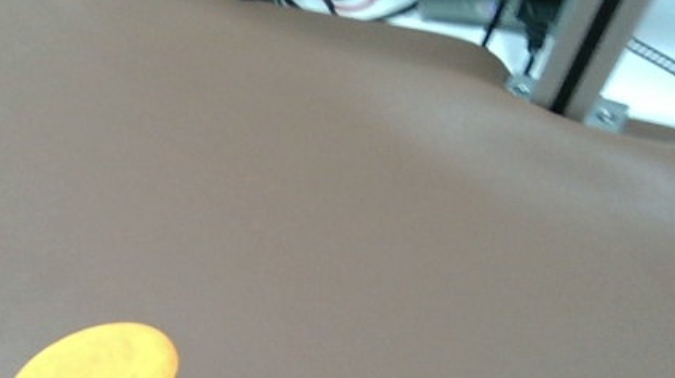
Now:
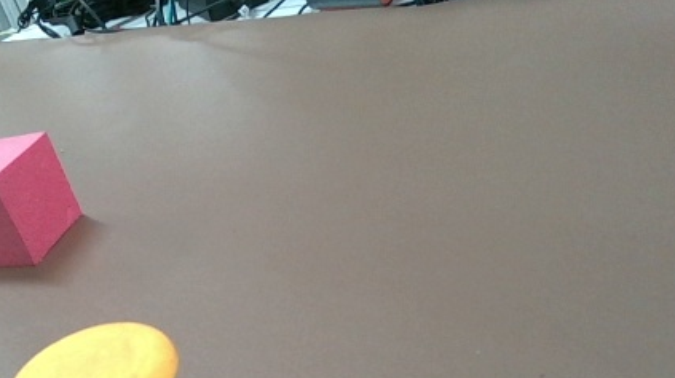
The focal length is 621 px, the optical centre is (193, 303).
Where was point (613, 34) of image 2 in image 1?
[379, 129]
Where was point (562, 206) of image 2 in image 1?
[289, 366]
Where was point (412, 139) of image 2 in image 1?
[196, 239]
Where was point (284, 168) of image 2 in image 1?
[82, 252]
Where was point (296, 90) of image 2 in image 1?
[104, 117]
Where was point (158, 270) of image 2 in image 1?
out of view
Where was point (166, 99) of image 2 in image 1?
out of view
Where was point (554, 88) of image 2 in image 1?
[319, 196]
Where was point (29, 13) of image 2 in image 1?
out of view
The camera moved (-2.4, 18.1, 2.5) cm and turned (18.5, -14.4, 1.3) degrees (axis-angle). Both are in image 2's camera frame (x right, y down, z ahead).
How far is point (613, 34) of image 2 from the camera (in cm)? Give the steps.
In image 1: (379, 129)
Lens distortion: small
Without the rotation = (379, 129) rotated by (-18.5, 14.4, -1.3) degrees = (554, 321)
Parallax in y = 321 − 34 = 287 px
Pixels from centre = 321 − 303 = 18 px
Depth = (focal length × move down − pixels from centre × move ahead) ÷ parallax = (621 × 18.1 − 18 × 2.5) ÷ 287 = (11240.1 − 45) ÷ 287 = 11195.1 ÷ 287 = 39.0 cm
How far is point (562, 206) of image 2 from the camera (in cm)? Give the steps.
In image 1: (289, 366)
Lens distortion: small
Without the rotation = (289, 366) rotated by (-18.5, 14.4, -1.3) degrees = (483, 594)
Parallax in y = 594 − 206 = 388 px
Pixels from centre = 594 − 303 = 291 px
Depth = (focal length × move down − pixels from centre × move ahead) ÷ parallax = (621 × 18.1 − 291 × 2.5) ÷ 388 = (11240.1 − 727.5) ÷ 388 = 10512.6 ÷ 388 = 27.1 cm
